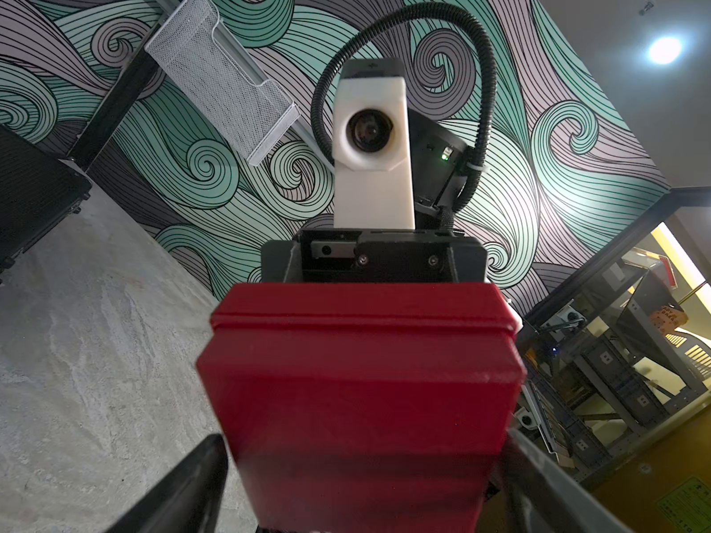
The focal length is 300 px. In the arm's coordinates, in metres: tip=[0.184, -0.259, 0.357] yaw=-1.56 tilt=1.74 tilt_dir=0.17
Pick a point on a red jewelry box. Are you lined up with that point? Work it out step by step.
Red jewelry box: pixel (359, 392)
Where the gripper would land if lowered vertically: (361, 441)
Gap right in the image ~ -0.016 m
Gap up in the image ~ -0.008 m, ignoring height (the point only appears above the landing spot because of the viewpoint)
Image right, in the arm's axes = (cos(yaw), sin(yaw)) = (cos(-1.56), sin(-1.56)) = (0.011, -1.000)
Image up, in the arm's axes = (-sin(yaw), cos(yaw)) = (1.000, 0.011)
Move = gap right * image right + gap up * image up = -0.016 * (0.011, -1.000) + (-0.008) * (1.000, 0.011) = (-0.008, 0.016) m
Goal = tip + move = (0.184, -0.259) + (-0.008, 0.016) = (0.176, -0.243) m
Distance to move = sqrt((-0.008)**2 + 0.016**2) = 0.018 m
Lined up (within 0.02 m)? 0.018 < 0.02, so yes
